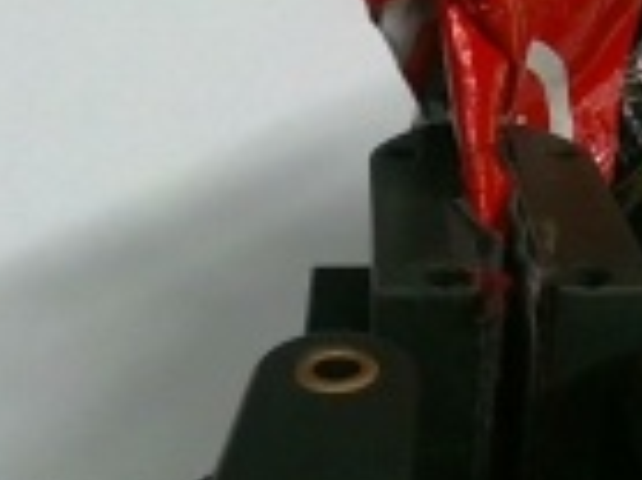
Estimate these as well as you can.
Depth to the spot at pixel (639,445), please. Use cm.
around 7.4 cm
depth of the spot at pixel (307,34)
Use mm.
around 278 mm
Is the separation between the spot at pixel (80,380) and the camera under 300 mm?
yes
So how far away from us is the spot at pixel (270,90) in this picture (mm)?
around 266 mm
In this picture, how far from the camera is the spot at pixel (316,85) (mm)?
around 268 mm
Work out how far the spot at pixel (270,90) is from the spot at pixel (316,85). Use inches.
around 0.5 in
